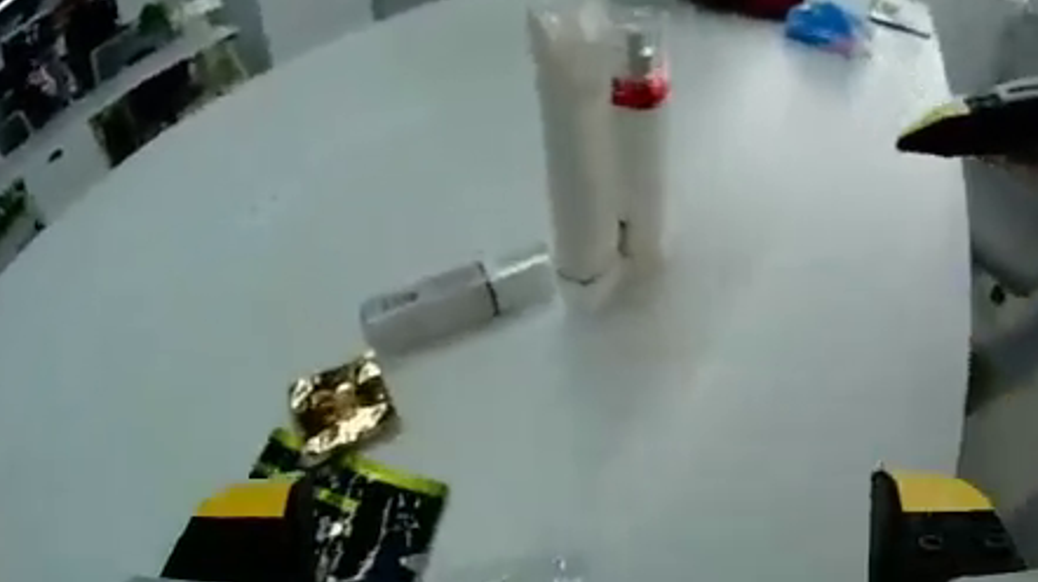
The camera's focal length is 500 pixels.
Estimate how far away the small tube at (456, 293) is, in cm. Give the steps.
Actual size ≈ 3.9 cm
Edge pixels: (449, 272), (469, 332)
Size in the image = sqrt((469 - 449)^2 + (332 - 272)^2) = 63 px
Depth = focal length * actual size / size in the image = 500 * 3.9 / 63 = 31.0 cm
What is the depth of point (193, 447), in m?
0.233
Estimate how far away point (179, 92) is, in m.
2.085
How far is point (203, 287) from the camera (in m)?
0.345
